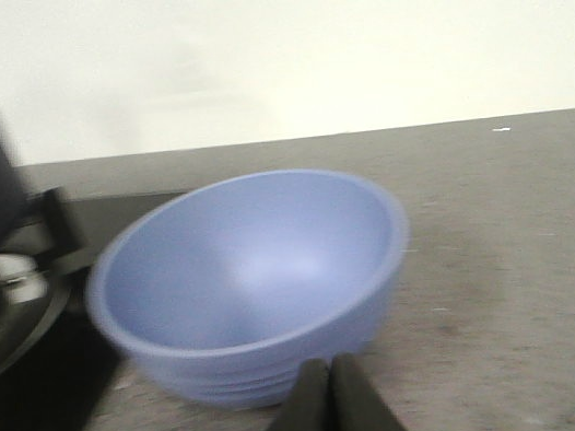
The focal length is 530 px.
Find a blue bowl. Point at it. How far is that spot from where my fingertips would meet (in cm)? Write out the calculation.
Where the fingertips would meet: pixel (336, 396), depth ~ 11.7 cm
Blue bowl: pixel (257, 274), depth ~ 31.7 cm
Forward = object depth - fingertip depth = 31.7 - 11.7 = 20.0 cm
Right of the fingertips ~ -4.6 cm
Down from the fingertips ~ -1.8 cm
Total distance = sqrt(forward**2 + right**2 + down**2) = sqrt(20.0**2 + (-4.6)**2 + (-1.8)**2) = 20.6 cm
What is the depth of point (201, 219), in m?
0.313
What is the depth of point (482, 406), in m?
0.252
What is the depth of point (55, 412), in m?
0.284
